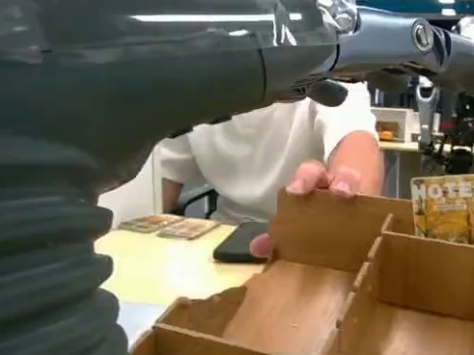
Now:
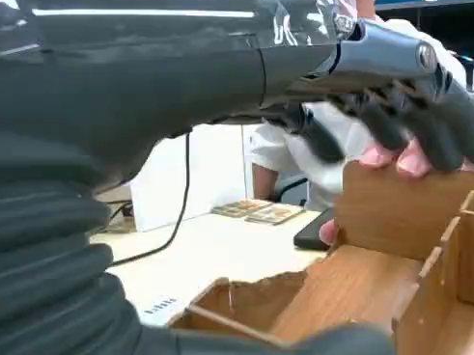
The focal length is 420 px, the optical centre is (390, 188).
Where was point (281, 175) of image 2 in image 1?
[185, 187]
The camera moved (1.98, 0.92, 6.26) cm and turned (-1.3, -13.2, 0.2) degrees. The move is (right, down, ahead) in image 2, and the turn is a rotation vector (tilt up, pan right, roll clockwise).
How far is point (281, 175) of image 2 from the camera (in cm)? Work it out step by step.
Same point in image 1: (185, 187)
Lens distortion: small
With the camera's turn undone = (185, 187) rotated by (1.3, 13.2, -0.2) degrees = (294, 178)
Disparity in x = 294 - 281 = 13 px
Pixels from centre = 294 - 390 = -96 px
Depth = (focal length · move right - pixels from centre · move ahead) / disparity = (420 · 1.98 - (-96) · 6.26) / 13 = (831.6 - (-600.96)) / 13 = 1432.56 / 13 = 110.2 cm
